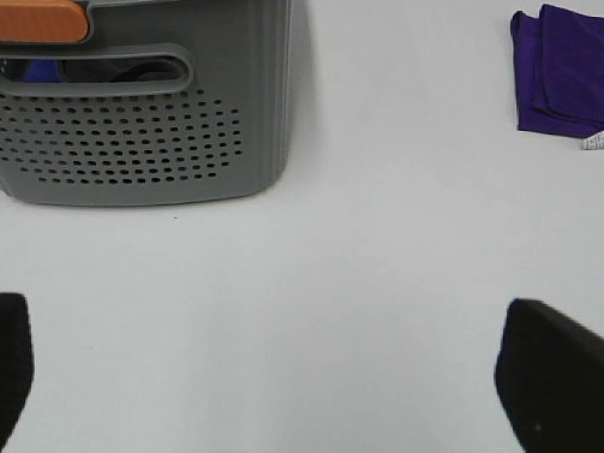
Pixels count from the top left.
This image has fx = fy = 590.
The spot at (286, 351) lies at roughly 38 centimeters from the camera.
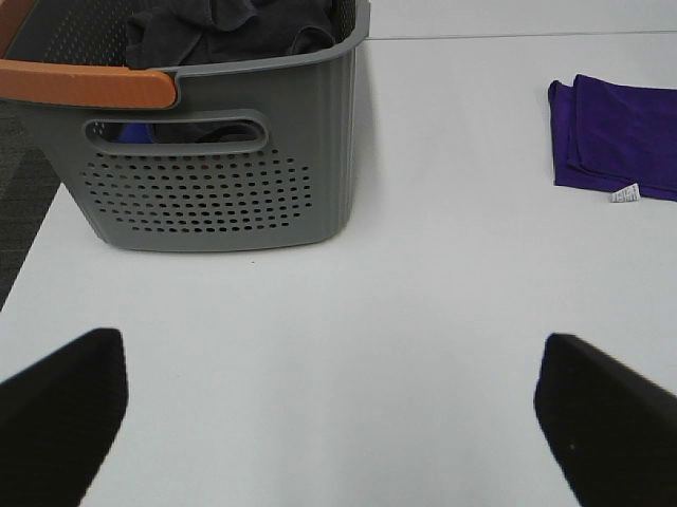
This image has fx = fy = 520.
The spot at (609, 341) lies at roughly 39 centimeters from the camera.
